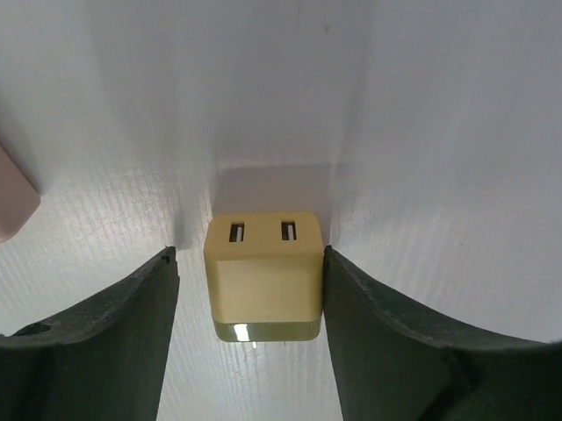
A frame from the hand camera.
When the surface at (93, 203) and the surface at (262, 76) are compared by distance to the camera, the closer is the surface at (262, 76).
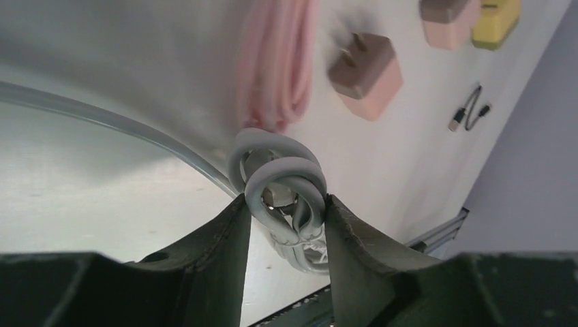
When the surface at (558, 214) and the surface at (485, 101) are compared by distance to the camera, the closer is the surface at (485, 101).
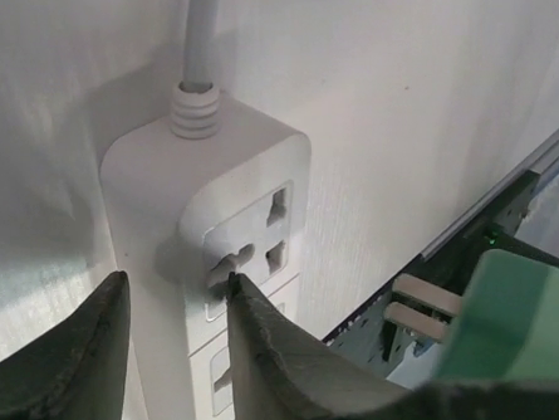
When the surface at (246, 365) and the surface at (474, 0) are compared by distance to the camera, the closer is the surface at (246, 365).
